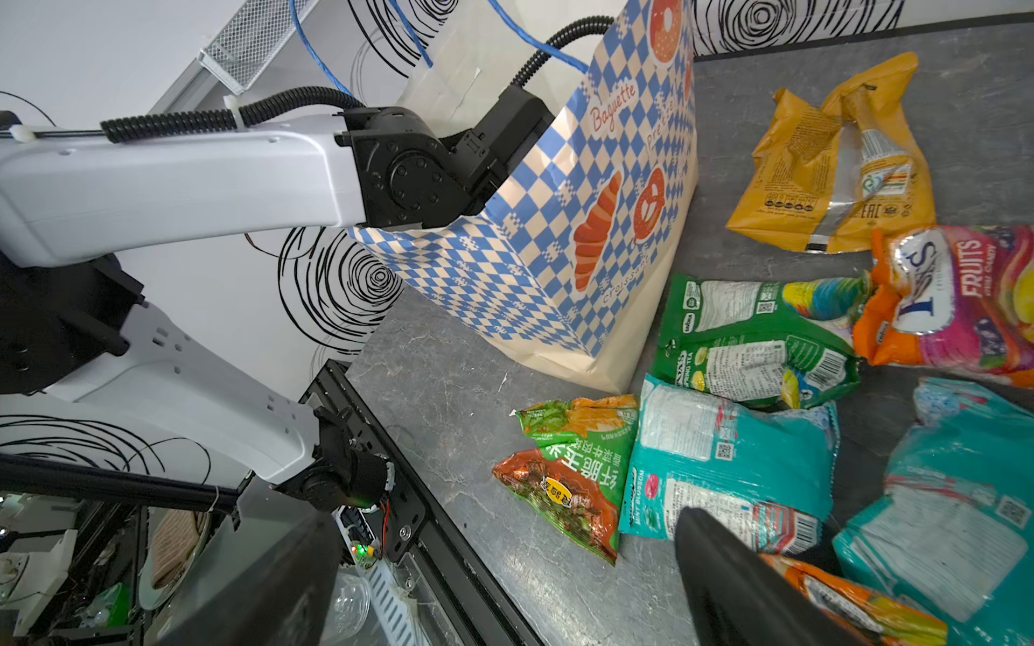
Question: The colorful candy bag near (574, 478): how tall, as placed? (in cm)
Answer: About 6.3 centimetres

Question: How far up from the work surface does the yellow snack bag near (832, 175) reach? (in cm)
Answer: About 5.7 centimetres

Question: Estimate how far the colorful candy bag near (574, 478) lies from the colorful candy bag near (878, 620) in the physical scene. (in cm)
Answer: About 19.0 centimetres

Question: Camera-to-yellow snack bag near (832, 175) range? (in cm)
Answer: About 33.0 centimetres

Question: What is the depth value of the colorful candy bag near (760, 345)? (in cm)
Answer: About 28.6 centimetres

